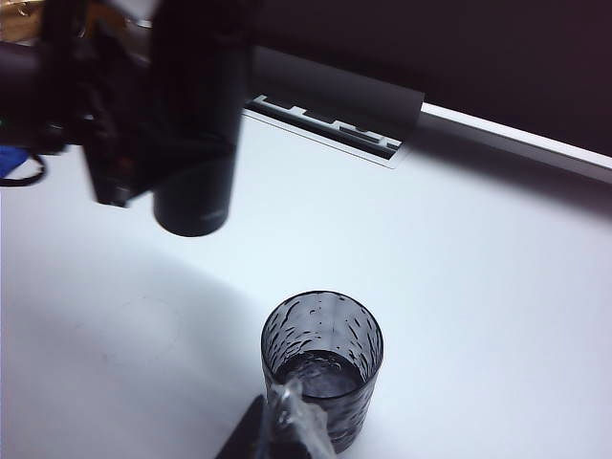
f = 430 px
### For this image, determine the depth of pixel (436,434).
~32.8 cm

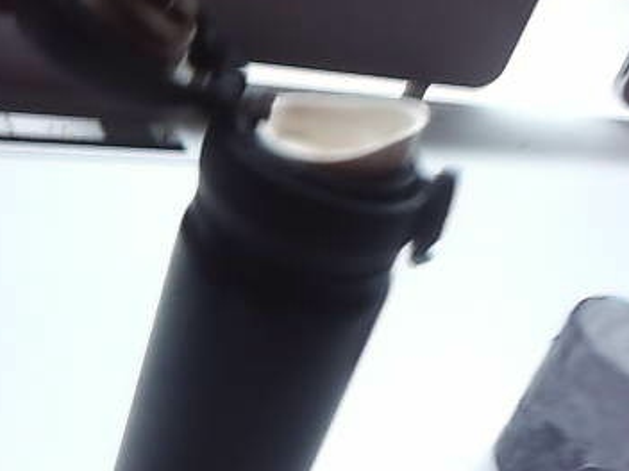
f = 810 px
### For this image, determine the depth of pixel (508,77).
~105.9 cm

